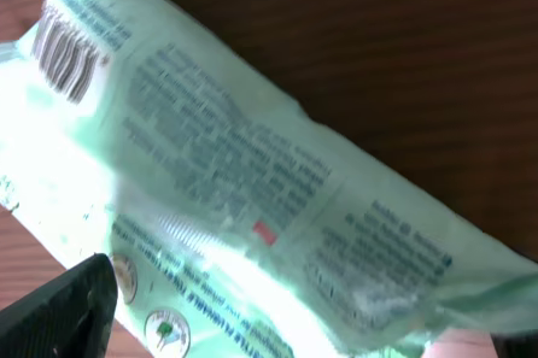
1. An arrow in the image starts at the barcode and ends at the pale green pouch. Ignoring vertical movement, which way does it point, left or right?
right
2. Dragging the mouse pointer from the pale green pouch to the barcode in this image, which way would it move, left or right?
left
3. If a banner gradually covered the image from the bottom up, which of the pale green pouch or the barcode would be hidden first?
the pale green pouch
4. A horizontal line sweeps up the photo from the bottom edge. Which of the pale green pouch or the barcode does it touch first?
the pale green pouch
